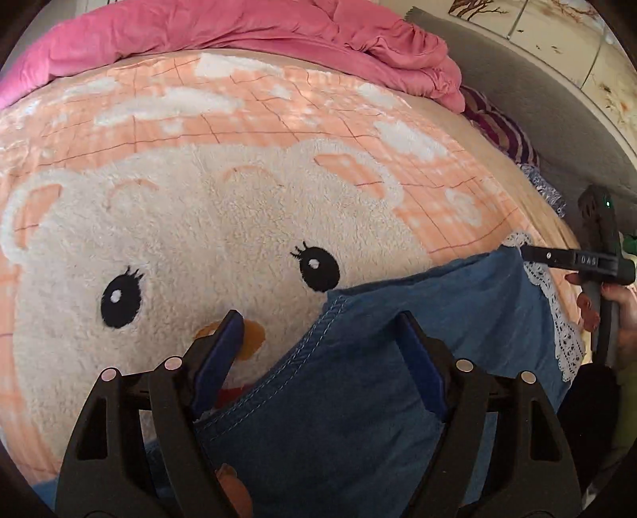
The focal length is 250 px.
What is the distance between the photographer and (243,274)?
0.128 metres

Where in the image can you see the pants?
[421,318]

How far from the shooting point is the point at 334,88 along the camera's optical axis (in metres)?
0.361

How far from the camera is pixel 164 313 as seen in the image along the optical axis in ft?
0.330

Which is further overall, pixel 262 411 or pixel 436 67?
pixel 436 67

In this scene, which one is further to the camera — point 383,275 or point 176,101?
point 176,101

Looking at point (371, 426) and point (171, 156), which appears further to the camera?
point (171, 156)

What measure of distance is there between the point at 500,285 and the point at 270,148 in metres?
0.233

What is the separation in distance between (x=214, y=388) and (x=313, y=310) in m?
0.068

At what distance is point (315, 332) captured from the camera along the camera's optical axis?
0.104 metres

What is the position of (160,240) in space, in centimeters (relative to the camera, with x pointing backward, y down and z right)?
(-12.1, -0.8, -9.1)

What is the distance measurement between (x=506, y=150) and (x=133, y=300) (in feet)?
3.841

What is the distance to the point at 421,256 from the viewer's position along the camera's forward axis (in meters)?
0.179

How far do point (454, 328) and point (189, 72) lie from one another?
0.444 m

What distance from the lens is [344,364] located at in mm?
105

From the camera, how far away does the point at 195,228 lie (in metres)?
0.133

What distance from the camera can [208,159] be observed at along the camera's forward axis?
0.551ft

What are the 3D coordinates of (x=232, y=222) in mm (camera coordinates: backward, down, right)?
(-144, -19, -53)
